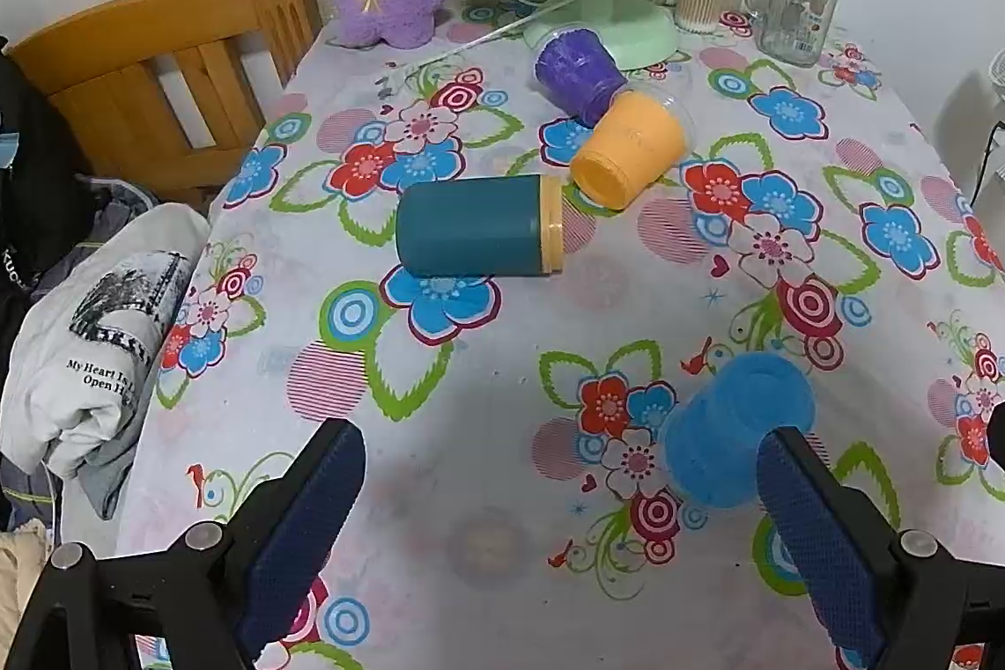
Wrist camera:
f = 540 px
Toward which side of the frame must the blue fuzzy cup @ (455, 228) be moved to get to the orange cup @ (641, 136)? Say left or right.
right

Can you confirm whether the blue fuzzy cup @ (455, 228) is narrower than 13cm?
yes

Ignoring horizontal offset, is the blue fuzzy cup @ (455, 228) down or up from the purple cup @ (578, 73) in the frame?
down

